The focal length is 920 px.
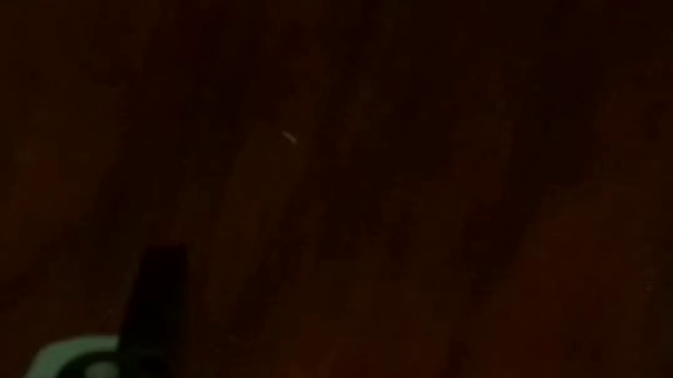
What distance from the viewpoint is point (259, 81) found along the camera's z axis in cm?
36.1

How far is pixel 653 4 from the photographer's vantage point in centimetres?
38.7

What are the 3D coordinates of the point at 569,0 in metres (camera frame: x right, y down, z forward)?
(0.093, -0.076, 0.379)

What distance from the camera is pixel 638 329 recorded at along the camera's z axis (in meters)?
0.423

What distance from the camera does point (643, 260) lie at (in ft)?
1.362

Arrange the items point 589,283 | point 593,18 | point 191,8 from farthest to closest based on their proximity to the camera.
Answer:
point 589,283 → point 593,18 → point 191,8

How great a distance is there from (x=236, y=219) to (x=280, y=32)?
0.077 meters

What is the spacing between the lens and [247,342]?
0.388 m

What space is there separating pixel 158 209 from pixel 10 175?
0.059 m

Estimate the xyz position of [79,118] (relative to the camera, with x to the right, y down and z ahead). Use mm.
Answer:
(-100, -27, 350)

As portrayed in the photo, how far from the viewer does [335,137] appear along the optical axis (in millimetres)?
373

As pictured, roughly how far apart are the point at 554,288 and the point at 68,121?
21.8 cm

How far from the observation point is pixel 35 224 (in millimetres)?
357

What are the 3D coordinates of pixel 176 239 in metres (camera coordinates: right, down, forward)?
(-0.065, 0.020, 0.370)

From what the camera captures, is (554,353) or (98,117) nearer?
(98,117)

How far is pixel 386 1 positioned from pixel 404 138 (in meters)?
0.056

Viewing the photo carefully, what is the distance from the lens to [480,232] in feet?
1.302

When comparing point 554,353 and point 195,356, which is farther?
point 554,353

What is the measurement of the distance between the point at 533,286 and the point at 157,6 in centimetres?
20.0

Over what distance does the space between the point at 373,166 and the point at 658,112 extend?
0.124 meters

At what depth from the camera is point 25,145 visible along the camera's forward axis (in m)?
0.348

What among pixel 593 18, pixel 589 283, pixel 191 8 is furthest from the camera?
pixel 589 283

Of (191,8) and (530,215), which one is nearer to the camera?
(191,8)
